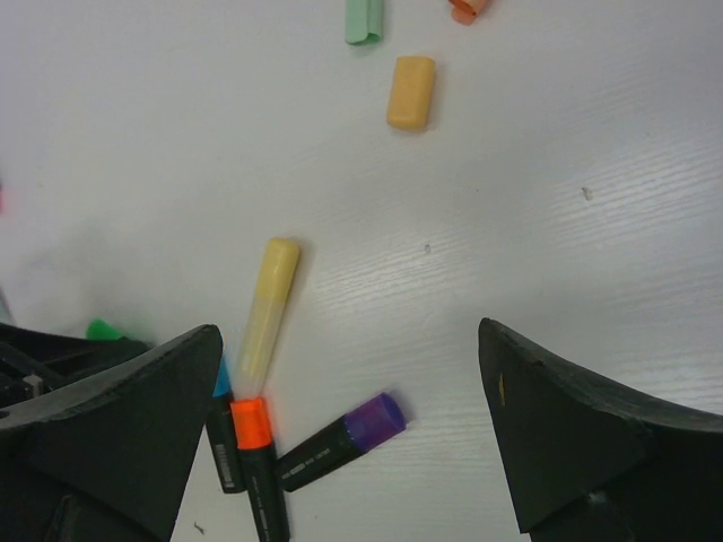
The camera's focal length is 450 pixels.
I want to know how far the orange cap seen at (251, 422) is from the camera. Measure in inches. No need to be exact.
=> 12 inches.
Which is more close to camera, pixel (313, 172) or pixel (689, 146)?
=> Pixel (689, 146).
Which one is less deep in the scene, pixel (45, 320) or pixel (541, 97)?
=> Pixel (541, 97).
